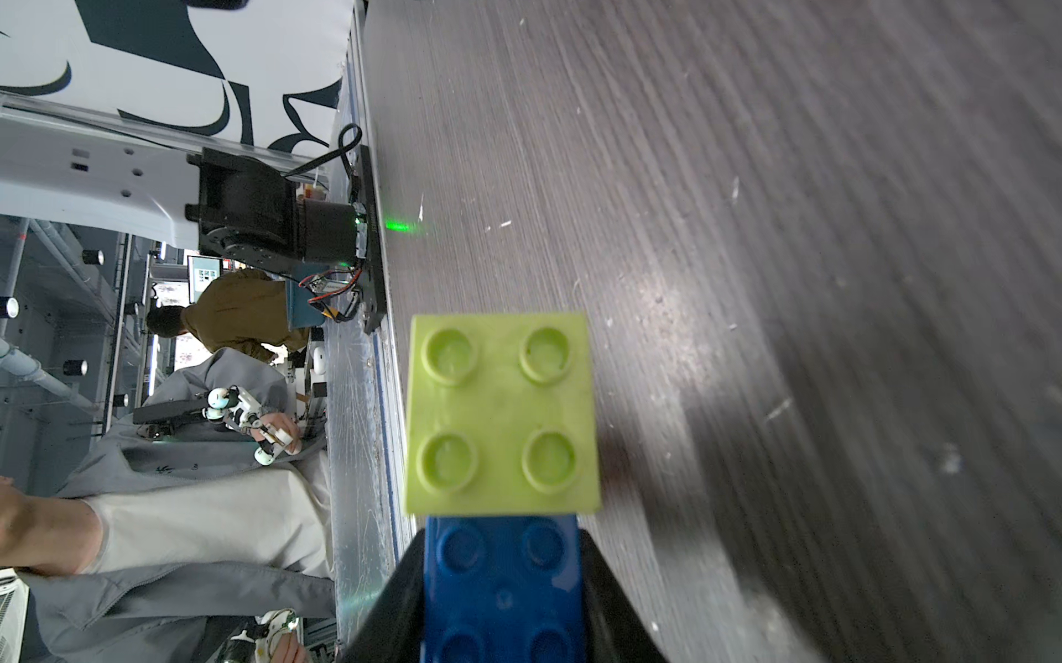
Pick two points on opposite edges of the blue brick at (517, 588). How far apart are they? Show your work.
Physical size ~ 2.9 cm
Edges: (425, 588), (581, 588)
Size in pixels = 581 - 425 = 156 px
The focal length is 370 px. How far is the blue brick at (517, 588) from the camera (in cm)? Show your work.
Depth = focal length * physical size / size in pixels = 370 * 2.9 / 156 = 6.9 cm
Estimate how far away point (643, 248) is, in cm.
11.3
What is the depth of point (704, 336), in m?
0.097
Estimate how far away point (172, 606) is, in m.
0.654
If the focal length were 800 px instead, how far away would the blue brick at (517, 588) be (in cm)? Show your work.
Depth = focal length * physical size / size in pixels = 800 * 2.9 / 156 = 14.9 cm
